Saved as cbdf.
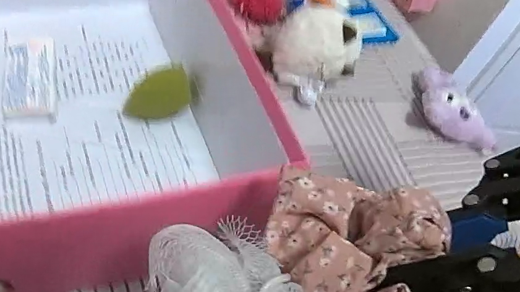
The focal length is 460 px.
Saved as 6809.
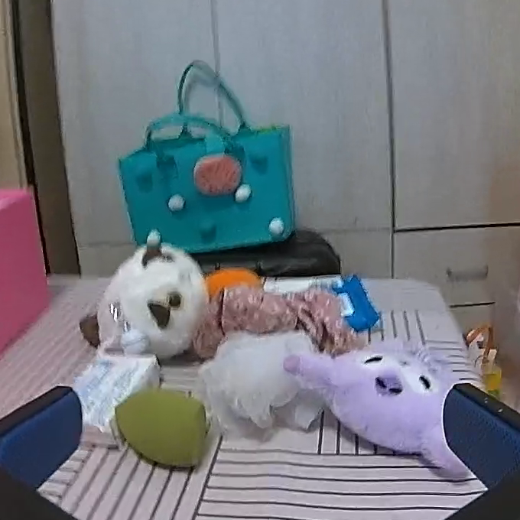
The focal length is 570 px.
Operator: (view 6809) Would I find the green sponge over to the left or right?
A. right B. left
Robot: B
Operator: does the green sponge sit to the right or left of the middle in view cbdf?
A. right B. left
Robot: B
